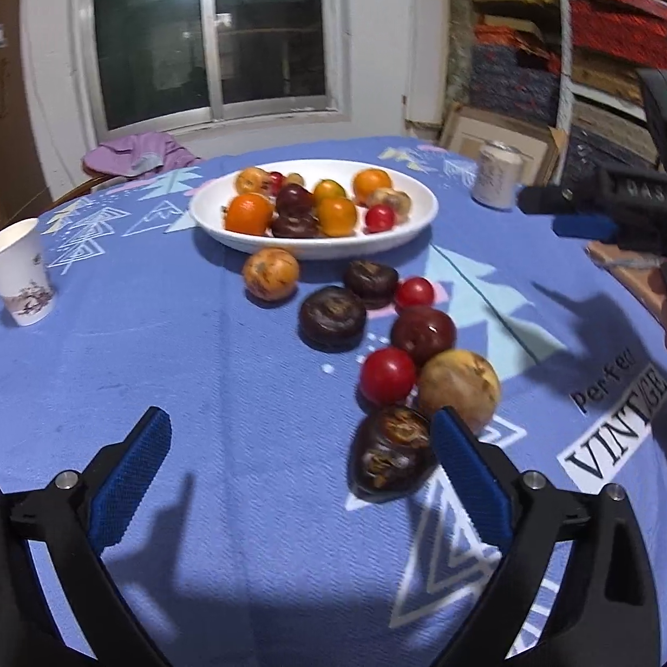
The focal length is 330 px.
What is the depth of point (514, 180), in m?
0.353
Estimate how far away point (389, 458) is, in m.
0.128
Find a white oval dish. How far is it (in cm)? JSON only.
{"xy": [207, 203], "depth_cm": 33.8}
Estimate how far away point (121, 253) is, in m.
0.323
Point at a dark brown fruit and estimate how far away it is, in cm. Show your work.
Pixel: (373, 282)
Opposite edges: (344, 276), (394, 292)
Apparent span = sqrt((394 - 344)**2 + (292 - 276)**2) = 52 px
Actual span ~ 3.7 cm
Distance from the camera = focal length * actual span / apparent span = 330 * 3.7 / 52 = 23.5 cm
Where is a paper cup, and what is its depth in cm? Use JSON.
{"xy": [30, 296], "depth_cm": 22.7}
